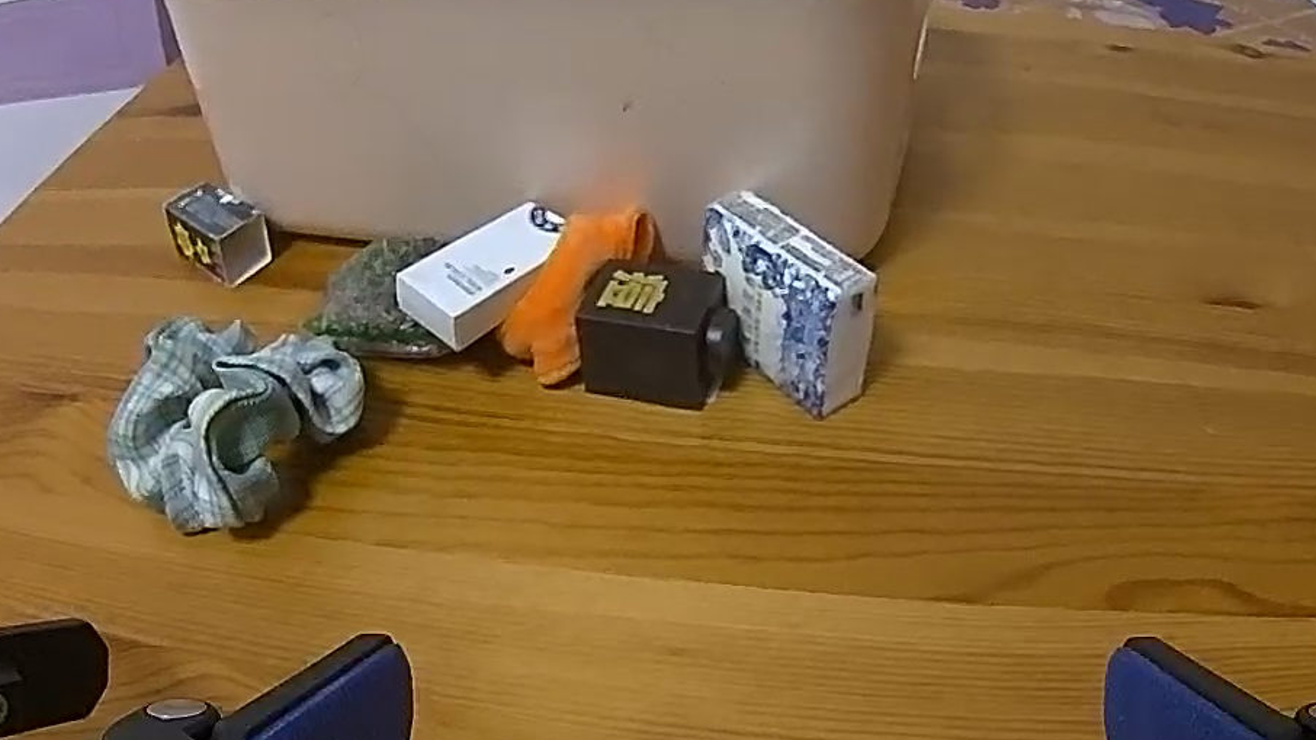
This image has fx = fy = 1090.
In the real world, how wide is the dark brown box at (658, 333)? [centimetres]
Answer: 4.9
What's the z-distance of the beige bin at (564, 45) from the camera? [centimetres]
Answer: 31.4
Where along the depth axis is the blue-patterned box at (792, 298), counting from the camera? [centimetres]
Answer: 31.4
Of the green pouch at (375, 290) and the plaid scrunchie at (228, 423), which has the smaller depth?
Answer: plaid scrunchie
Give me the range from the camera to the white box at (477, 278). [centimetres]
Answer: 32.6
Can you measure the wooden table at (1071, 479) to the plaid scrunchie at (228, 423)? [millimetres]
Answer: 242
